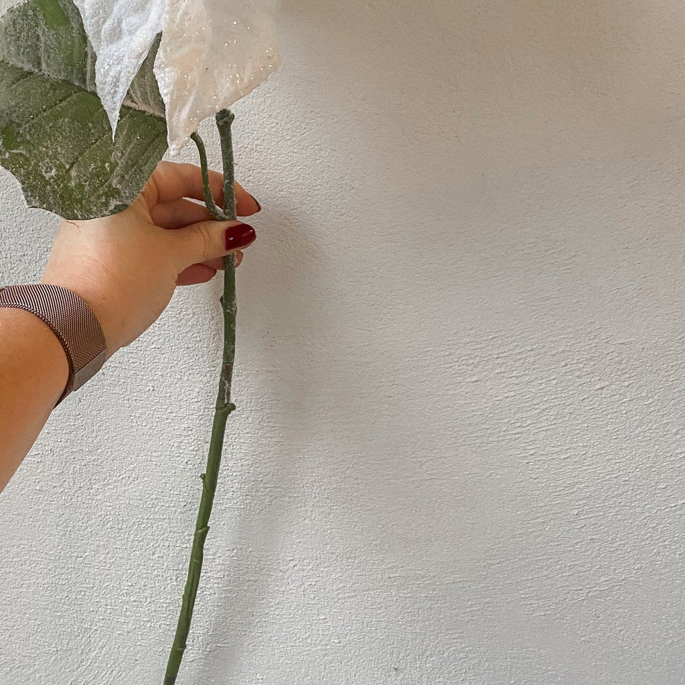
- Quick one: the green stem at (206, 489) or the green leaf at (61, 113), which is farther out from the camera?
- The green stem
